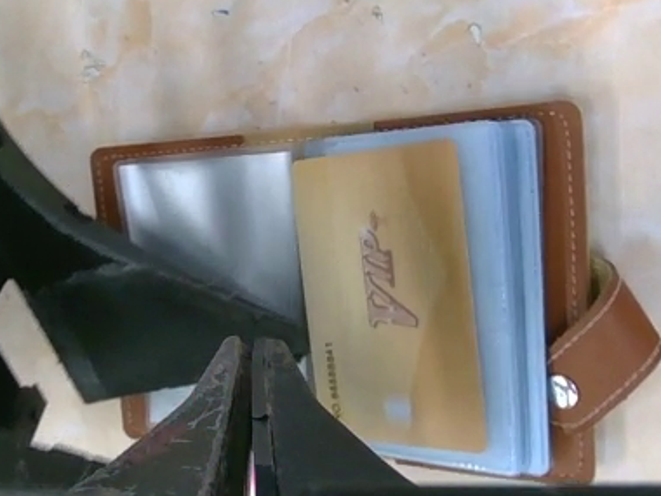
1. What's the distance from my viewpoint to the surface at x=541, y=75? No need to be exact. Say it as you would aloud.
Twenty-one centimetres.
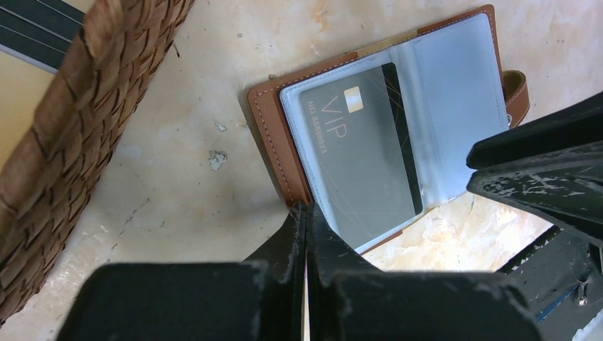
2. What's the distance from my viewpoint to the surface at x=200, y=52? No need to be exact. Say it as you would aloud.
Thirteen centimetres.
